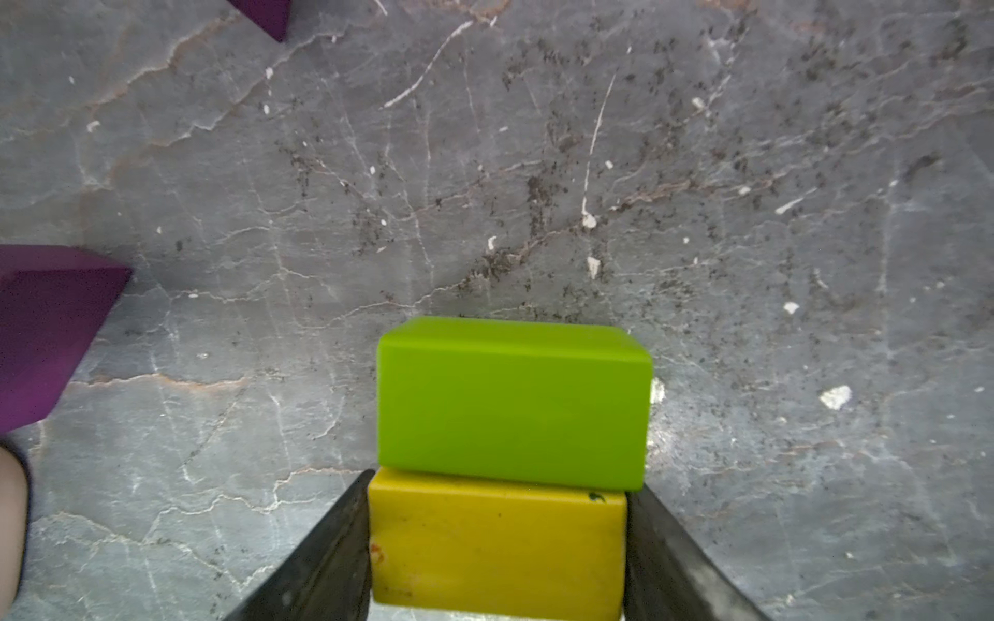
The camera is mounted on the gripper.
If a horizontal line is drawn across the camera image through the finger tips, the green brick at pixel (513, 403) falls above it.
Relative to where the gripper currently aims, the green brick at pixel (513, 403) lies 0.1 in to the right and 1.4 in up.
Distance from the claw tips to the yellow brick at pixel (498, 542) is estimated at 0.8 in.
